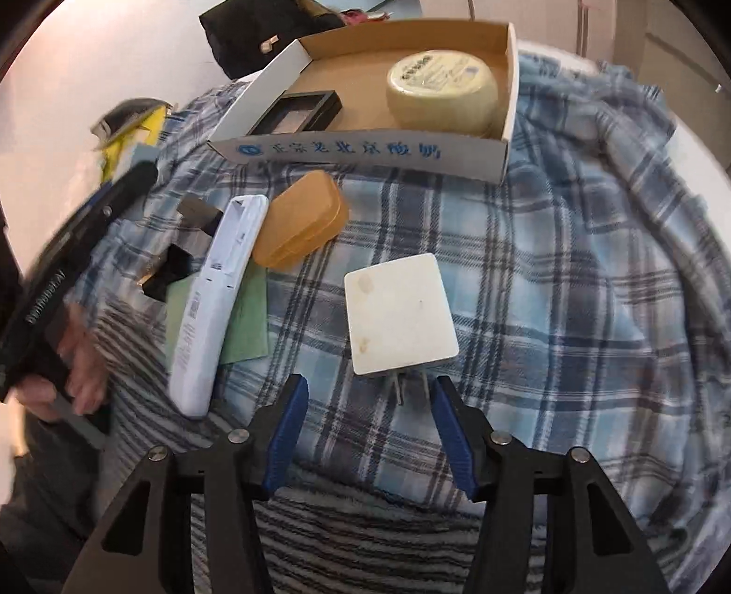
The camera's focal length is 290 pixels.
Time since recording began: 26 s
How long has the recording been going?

26 seconds

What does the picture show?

A gripper reaches toward a square white object with metal prongs on blue plaid fabric, with a box and small items nearby.

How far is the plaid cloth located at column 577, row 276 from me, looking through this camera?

11.2cm

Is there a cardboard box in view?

Yes, there is a shallow cardboard box at the back.

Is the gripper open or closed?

Open

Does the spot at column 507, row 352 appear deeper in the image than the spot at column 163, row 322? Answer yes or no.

no

